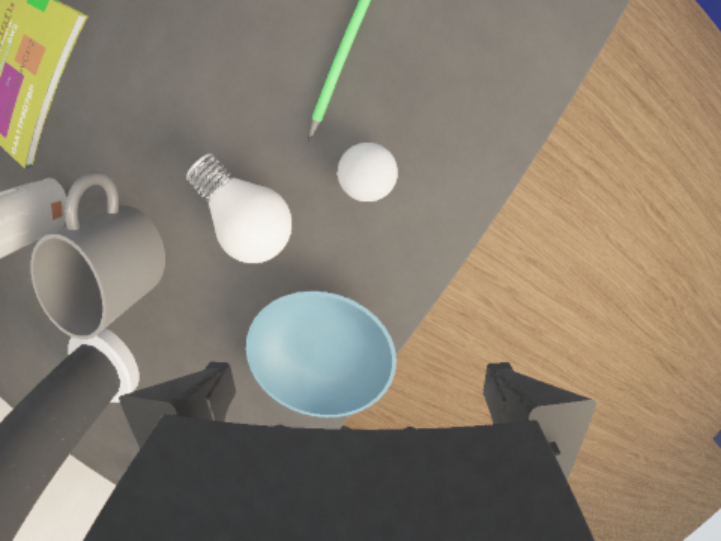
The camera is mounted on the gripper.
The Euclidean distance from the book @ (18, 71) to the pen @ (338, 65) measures 32 cm.
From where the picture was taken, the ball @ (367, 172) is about 23 cm away.
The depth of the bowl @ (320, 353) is 32 cm.
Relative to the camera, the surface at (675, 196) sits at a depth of 111 cm.
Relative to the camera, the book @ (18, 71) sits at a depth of 23 cm.
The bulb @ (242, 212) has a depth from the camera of 23 cm.
